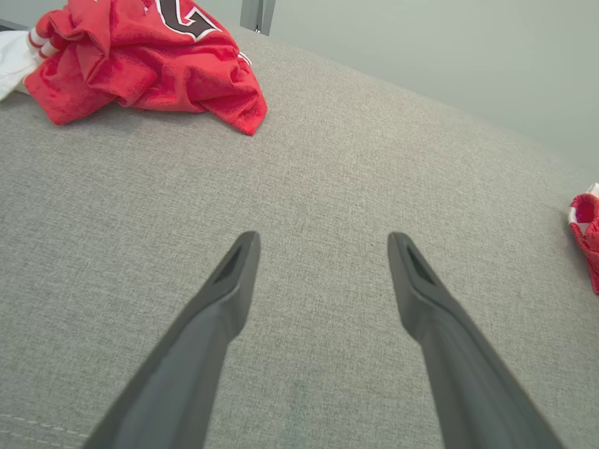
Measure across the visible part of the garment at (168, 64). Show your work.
Actual size: about 14.7 cm
Opposite edges: (43, 57), (251, 69)
Size in the image = sqrt((251 - 43)^2 + (69 - 57)^2) = 208 px
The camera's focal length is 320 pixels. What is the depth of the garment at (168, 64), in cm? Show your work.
Depth = focal length * actual size / size in the image = 320 * 14.7 / 208 = 22.6 cm
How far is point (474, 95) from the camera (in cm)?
69.6
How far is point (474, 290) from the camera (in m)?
0.22
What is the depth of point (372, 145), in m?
0.29
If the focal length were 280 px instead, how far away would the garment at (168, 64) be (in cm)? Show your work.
Depth = focal length * actual size / size in the image = 280 * 14.7 / 208 = 19.8 cm
